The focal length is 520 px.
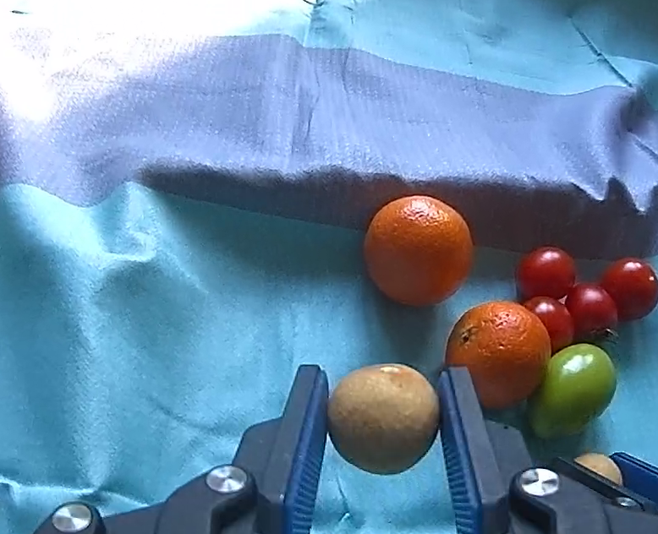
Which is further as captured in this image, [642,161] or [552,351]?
[642,161]

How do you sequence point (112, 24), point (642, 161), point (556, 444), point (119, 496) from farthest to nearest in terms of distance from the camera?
point (112, 24), point (642, 161), point (556, 444), point (119, 496)

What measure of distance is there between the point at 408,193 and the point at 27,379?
17.6 cm

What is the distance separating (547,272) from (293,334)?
0.378 ft

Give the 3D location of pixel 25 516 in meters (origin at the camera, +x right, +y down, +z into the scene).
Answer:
(-0.107, 0.085, 0.141)

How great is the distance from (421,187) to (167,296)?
118 mm

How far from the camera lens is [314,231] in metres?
0.23

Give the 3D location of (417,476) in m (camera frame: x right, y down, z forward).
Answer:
(0.032, 0.079, 0.181)

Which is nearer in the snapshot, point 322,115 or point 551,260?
point 551,260

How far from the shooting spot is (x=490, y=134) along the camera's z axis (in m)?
0.28

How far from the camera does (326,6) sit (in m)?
0.34

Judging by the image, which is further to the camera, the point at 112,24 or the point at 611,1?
the point at 611,1

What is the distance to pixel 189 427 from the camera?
18.0 centimetres

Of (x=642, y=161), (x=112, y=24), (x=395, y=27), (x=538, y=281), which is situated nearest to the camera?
(x=538, y=281)

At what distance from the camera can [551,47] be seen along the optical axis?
368mm

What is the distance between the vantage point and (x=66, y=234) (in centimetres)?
18.3

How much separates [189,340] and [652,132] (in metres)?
0.34

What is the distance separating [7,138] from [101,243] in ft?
0.34

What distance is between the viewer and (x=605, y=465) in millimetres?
173

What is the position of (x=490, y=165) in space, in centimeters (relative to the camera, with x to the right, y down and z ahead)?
(7.8, -5.0, 24.0)

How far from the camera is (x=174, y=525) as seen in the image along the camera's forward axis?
0.224 ft

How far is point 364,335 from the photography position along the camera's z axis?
0.21m

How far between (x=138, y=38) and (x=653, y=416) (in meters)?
0.37
